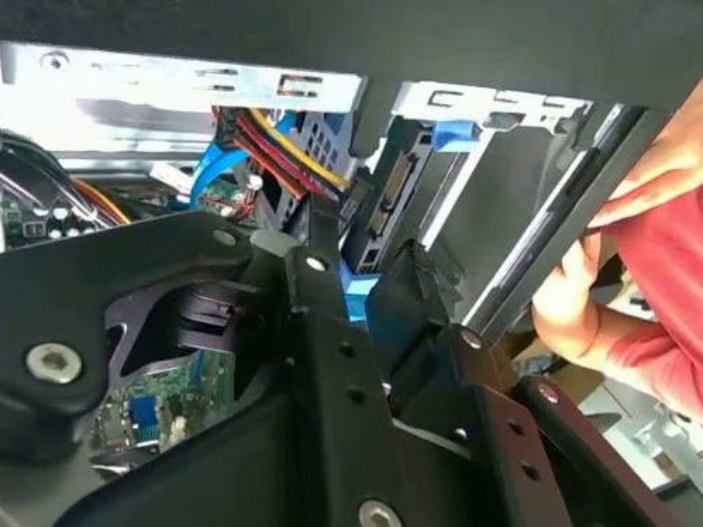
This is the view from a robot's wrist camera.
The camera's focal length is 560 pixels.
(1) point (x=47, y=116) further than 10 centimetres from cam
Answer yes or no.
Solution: Yes.
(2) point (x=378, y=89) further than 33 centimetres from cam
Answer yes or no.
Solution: No.
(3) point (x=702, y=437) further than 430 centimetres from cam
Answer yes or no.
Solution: No.
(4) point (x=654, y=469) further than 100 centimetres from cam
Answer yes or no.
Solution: Yes.
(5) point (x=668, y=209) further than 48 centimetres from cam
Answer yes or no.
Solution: Yes.
